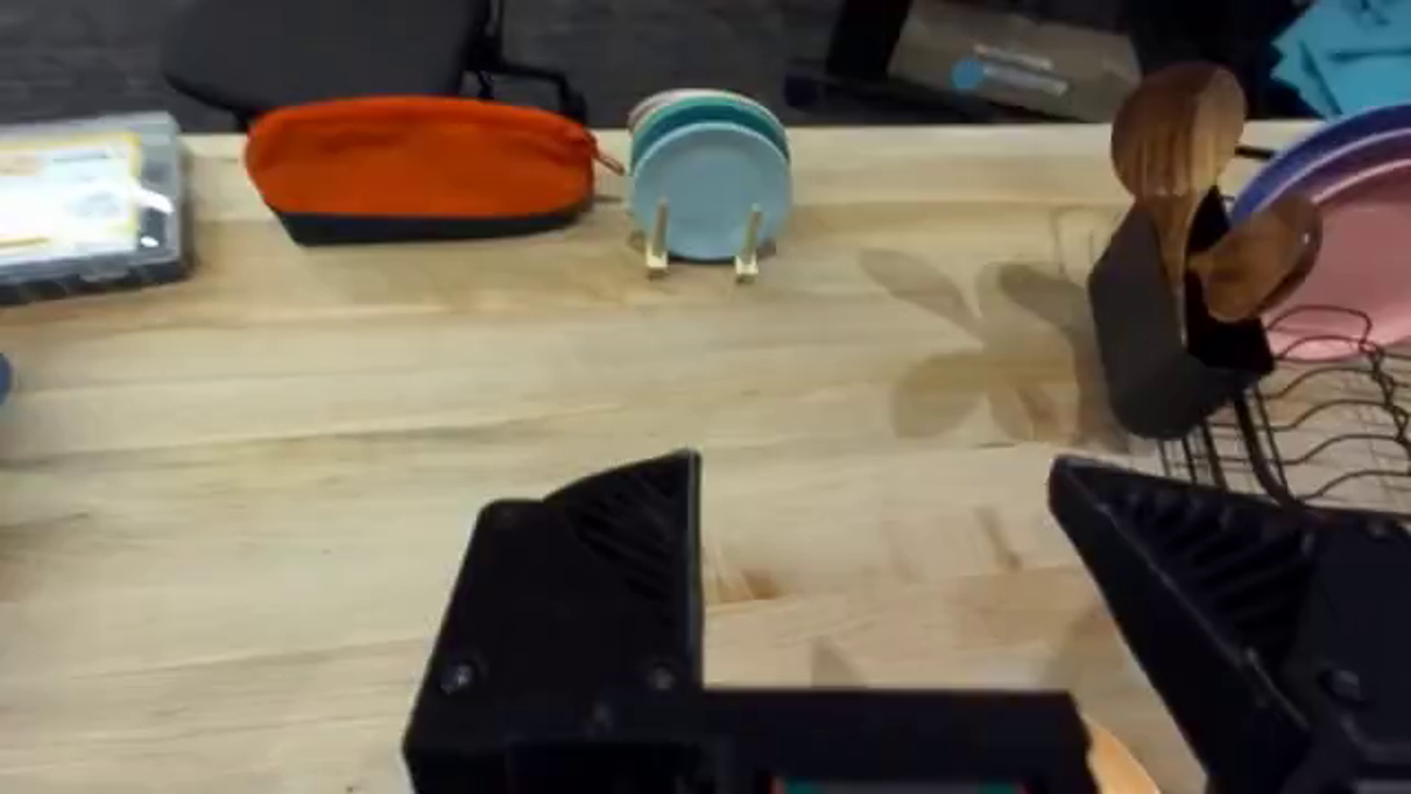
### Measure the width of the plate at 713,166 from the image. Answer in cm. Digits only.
11.0

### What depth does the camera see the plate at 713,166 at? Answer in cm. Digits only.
54.9

